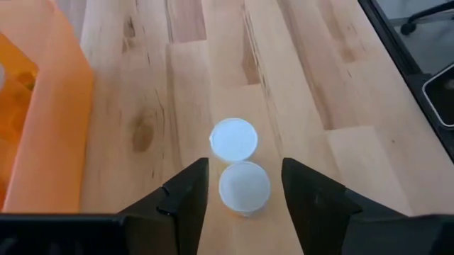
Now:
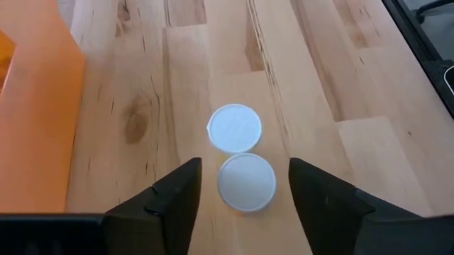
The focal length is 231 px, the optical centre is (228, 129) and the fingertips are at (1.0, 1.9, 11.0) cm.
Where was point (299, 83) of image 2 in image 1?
[292, 95]
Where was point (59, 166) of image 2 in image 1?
[73, 171]
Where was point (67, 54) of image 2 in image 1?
[80, 71]
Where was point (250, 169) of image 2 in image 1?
[247, 176]
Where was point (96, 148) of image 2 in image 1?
[105, 156]
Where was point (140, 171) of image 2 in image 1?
[147, 177]
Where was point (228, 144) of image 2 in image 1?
[228, 154]
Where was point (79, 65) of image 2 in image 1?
[89, 80]
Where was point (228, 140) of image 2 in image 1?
[228, 150]
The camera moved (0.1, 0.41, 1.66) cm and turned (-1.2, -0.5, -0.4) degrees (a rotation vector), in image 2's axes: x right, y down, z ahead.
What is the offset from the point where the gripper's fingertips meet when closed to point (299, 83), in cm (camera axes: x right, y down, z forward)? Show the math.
Match in image 1: (292, 95)
Lens distortion: small
Corrected for the turn = (292, 95) rotated by (1.2, 0.5, 0.4) degrees = (295, 90)
Parallax in y = 90 - 83 = 7 px, too small to triangulate
Depth by eye ≈ 19.7 cm
Right of the camera = (x - centre x) × depth / focal length = (299 - 228) × 19.7 / 231 = 6.1 cm
Down from the camera = (y - centre y) × depth / focal length = (83 - 129) × 19.7 / 231 = -3.9 cm
From the fingertips = (right, down, depth) - fingertips = (6.1, -3.9, 19.7) - (1.0, 1.9, 11.0) = (5.1, -5.8, 8.7) cm
Between the fingers? no
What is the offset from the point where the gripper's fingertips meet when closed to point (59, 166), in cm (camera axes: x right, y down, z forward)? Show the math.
Match in image 1: (73, 171)
Lens distortion: small
Corrected for the turn = (73, 171) rotated by (1.2, 0.5, 0.4) degrees = (76, 165)
Parallax in x = 76 - 59 = 17 px
Pixels from centre = 76 - 228 = -152 px
Depth = (focal length × move right - pixels from centre × move ahead) / parallax = (231 × 0.1 - (-152) × 1.66) / 17 = (23.1 - (-252.32)) / 17 = 275.42 / 17 = 16.2 cm
Right of the camera ≈ -12.1 cm
Down from the camera ≈ 2.6 cm
From the fingertips = (right, down, depth) - fingertips = (-12.1, 2.6, 16.2) - (1.0, 1.9, 11.0) = (-13.1, 0.7, 5.2) cm
Between the fingers? no
